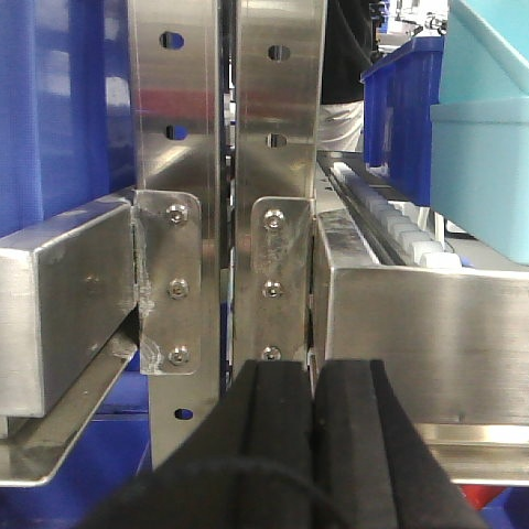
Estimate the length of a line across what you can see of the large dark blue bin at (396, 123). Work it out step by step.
Physical size ≈ 16.3 cm
Endpoints: (391, 184), (404, 45)
Apparent size = √((404 − 391)² + (184 − 45)²) = 140 px
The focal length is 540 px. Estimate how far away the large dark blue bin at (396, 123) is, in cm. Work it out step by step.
Depth = focal length × physical size / apparent size = 540 × 16.3 / 140 = 62.9 cm
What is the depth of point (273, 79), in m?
0.32
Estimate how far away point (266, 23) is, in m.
0.30
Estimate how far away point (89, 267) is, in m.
0.28
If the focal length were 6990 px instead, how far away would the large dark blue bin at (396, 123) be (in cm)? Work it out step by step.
Depth = focal length × physical size / apparent size = 6990 × 16.3 / 140 = 813.8 cm
